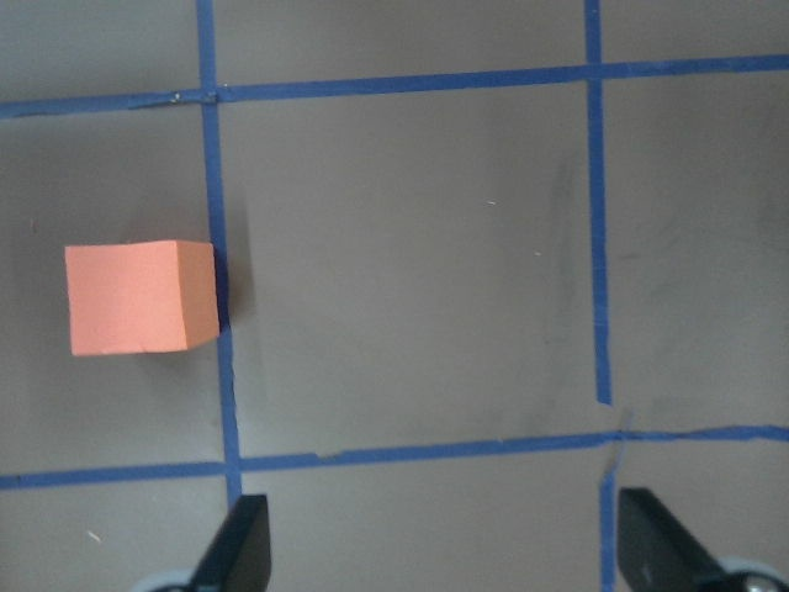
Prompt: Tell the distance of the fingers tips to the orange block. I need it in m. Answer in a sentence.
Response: The distance separating the orange block from the fingertips is 0.217 m.

